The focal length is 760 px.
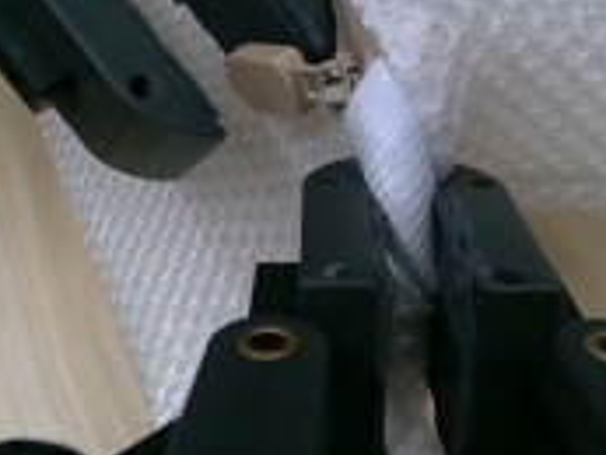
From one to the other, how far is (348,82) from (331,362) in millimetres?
43

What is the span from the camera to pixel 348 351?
0.245ft

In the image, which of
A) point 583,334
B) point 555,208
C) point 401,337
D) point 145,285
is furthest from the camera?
point 145,285

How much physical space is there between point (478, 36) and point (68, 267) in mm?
122

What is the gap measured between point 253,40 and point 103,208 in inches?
3.25

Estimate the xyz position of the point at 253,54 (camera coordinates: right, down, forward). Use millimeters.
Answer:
(-6, -23, 97)

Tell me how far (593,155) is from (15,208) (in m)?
0.139

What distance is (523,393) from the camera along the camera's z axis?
0.074 meters

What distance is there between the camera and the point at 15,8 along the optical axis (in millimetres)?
99

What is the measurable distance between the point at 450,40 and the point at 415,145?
0.014 m

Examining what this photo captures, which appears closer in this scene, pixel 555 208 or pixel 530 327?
pixel 530 327

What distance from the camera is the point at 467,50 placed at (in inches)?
3.71

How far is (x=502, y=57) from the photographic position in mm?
97

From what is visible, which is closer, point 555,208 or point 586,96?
point 586,96

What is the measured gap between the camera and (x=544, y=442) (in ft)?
0.237

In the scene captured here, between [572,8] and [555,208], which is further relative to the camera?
[555,208]

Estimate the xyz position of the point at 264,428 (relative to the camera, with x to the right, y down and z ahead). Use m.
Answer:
(-0.003, 0.015, 0.059)

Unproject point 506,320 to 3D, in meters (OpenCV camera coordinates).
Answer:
(0.019, 0.009, 0.072)

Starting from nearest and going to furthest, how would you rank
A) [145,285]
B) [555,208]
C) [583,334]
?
[583,334], [555,208], [145,285]

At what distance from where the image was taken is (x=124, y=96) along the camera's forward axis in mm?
95

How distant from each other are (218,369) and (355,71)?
0.050m

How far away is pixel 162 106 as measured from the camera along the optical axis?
92 millimetres

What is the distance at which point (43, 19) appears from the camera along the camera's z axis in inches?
3.68
